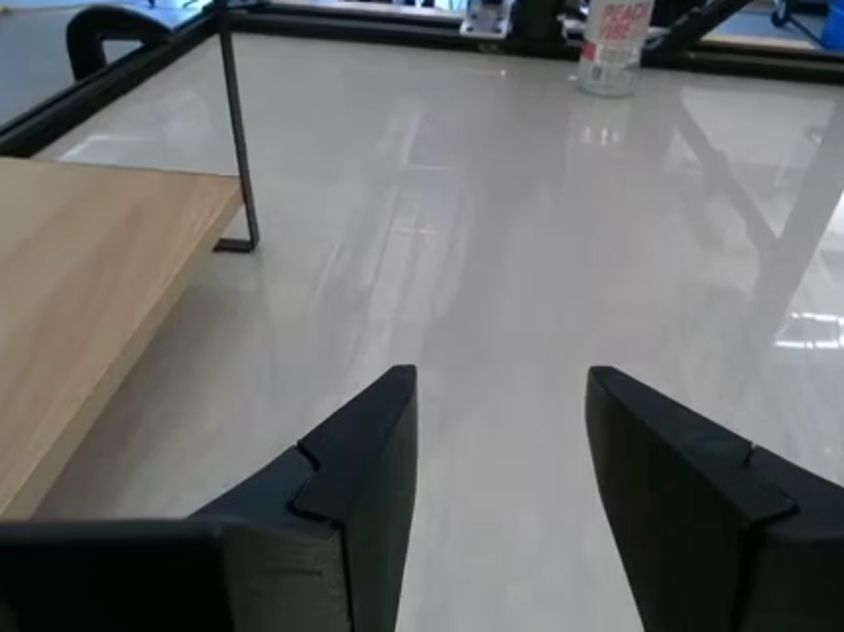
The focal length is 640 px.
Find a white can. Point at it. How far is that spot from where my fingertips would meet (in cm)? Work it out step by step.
Where the fingertips would meet: pixel (503, 395), depth ≈ 11.0 cm
White can: pixel (616, 60), depth ≈ 61.4 cm
Forward = object depth − fingertip depth = 61.4 − 11.0 = 50.4 cm
Right of the fingertips ≈ 15.7 cm
Down from the fingertips ≈ -23.5 cm
Straight-line distance = √(forward² + right² + down²) = √(50.4² + 15.7² + (-23.5)²) = 57.8 cm
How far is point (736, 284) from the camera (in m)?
0.39
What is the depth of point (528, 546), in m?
0.24
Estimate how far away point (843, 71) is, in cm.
72.3
